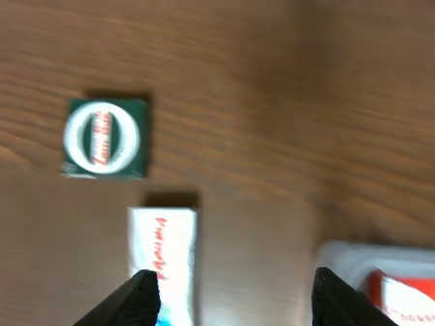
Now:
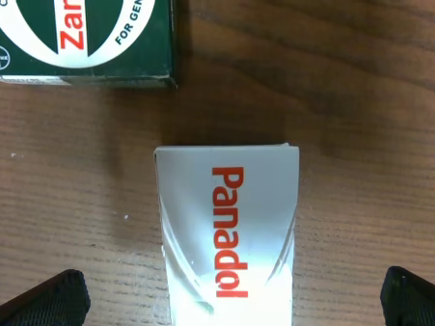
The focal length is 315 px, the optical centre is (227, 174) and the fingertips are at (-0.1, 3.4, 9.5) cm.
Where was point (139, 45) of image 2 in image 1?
[128, 164]
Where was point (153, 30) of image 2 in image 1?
[135, 158]
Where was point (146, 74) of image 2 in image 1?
[130, 176]
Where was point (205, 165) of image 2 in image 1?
[151, 216]
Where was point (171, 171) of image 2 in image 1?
[136, 218]
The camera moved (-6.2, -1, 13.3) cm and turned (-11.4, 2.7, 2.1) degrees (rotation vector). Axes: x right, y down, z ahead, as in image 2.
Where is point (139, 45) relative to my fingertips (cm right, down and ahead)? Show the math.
In image 1: (128, 164)
Lens distortion: small
Corrected for the turn = (128, 164) rotated by (11.4, -2.7, -2.1) degrees = (107, 103)
Parallax in y = 103 − 45 = 58 px
Pixels from centre = 103 − 174 = -71 px
Depth = (focal length × move down − pixels from centre × move ahead) / parallax = (315 × (-1) − (-71) × 13.3) / 58 = (-315 − (-944.3)) / 58 = 629.3 / 58 = 10.8 cm
Right of the camera = (x − centre x) × depth / focal length = (139 − 227) × 10.8 / 315 = -3.0 cm
Down from the camera = (y − centre y) × depth / focal length = (45 − 174) × 10.8 / 315 = -4.4 cm
Offset = (right, down, depth) − fingertips = (-3.0, -4.4, 10.8) − (-0.1, 3.4, 9.5) = (-2.9, -7.8, 1.3) cm
Is that point where the fingertips would close? no
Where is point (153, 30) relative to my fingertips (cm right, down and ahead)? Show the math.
In image 1: (135, 158)
Lens distortion: small
Corrected for the turn = (135, 158) rotated by (11.4, -2.7, -2.1) degrees = (114, 97)
Parallax in y = 97 − 30 = 67 px
Pixels from centre = 97 − 174 = -77 px
Depth = (focal length × move down − pixels from centre × move ahead) / parallax = (315 × (-1) − (-77) × 13.3) / 67 = (-315 − (-1024.1)) / 67 = 709.1 / 67 = 10.6 cm
Right of the camera = (x − centre x) × depth / focal length = (153 − 227) × 10.6 / 315 = -2.5 cm
Down from the camera = (y − centre y) × depth / focal length = (30 − 174) × 10.6 / 315 = -4.8 cm
Offset = (right, down, depth) − fingertips = (-2.5, -4.8, 10.6) − (-0.1, 3.4, 9.5) = (-2.4, -8.2, 1.1) cm
Is that point where the fingertips would close? no
